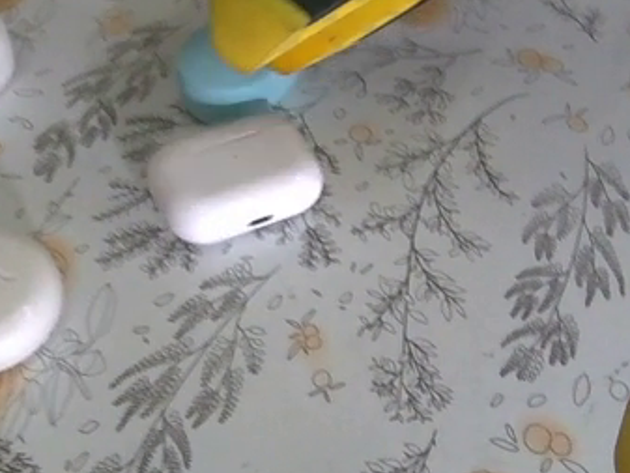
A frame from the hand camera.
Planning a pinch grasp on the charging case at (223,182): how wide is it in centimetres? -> 5.8 centimetres
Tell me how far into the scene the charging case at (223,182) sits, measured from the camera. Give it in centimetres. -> 25.0 centimetres
